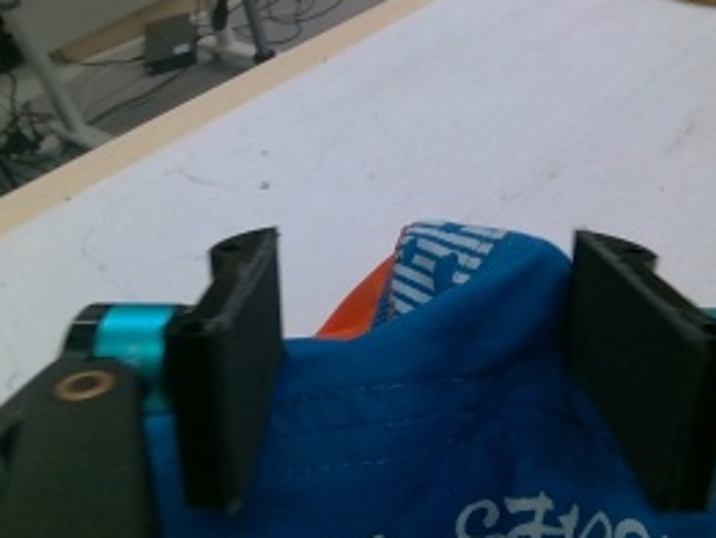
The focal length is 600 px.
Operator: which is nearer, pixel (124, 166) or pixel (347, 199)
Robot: pixel (347, 199)
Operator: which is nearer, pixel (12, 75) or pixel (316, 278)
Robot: pixel (316, 278)
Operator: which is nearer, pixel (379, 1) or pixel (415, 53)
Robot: pixel (415, 53)
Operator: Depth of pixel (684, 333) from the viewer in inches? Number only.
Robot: 2.9
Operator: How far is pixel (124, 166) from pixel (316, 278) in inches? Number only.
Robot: 8.1
